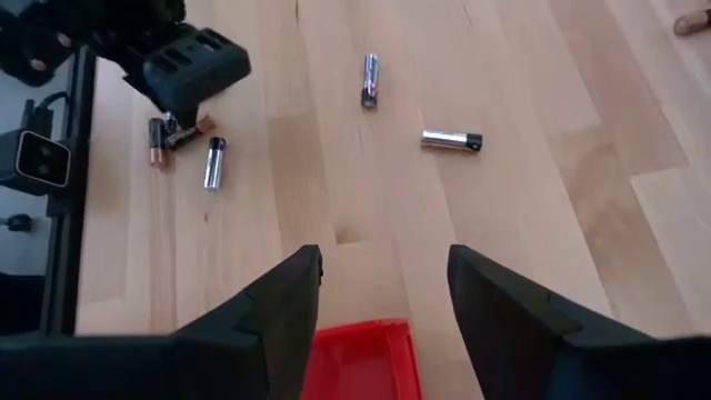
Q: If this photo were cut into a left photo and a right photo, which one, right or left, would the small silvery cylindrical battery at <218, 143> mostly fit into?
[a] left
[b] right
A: a
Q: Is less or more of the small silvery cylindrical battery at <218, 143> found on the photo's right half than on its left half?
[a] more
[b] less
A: b
